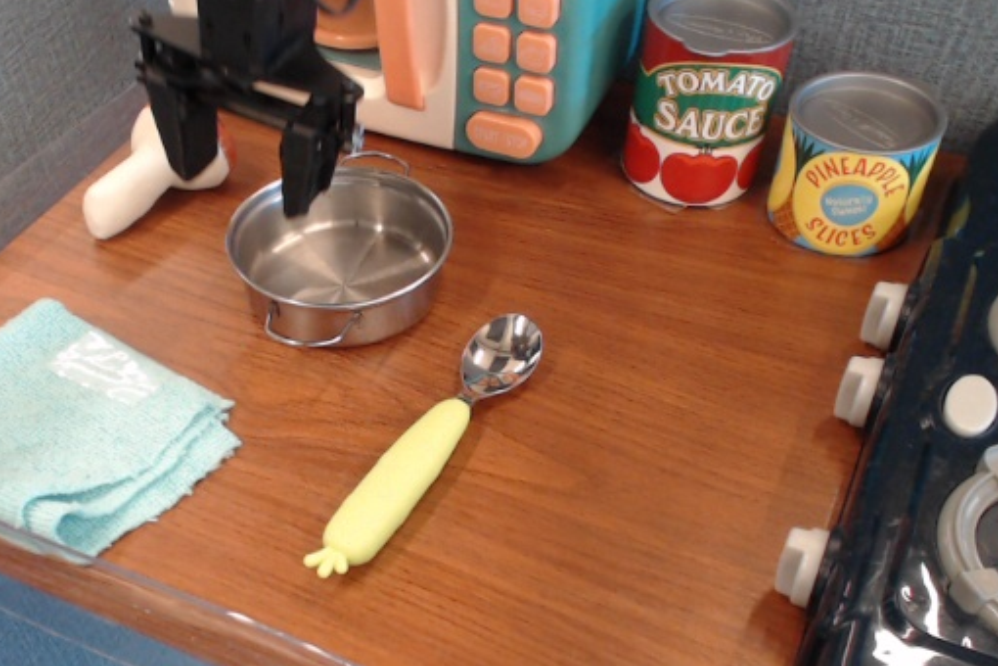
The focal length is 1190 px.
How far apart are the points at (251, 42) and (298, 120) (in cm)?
3.7
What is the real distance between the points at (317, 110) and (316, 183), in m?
0.03
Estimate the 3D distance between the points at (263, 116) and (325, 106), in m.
0.03
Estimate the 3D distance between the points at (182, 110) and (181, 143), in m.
0.01
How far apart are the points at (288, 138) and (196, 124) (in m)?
0.06
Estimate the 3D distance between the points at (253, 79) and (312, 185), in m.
0.05
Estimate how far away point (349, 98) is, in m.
0.46
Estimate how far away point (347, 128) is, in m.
0.47
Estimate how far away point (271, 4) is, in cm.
44.8
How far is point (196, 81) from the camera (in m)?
0.49
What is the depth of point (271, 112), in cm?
48.2
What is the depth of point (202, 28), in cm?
45.9
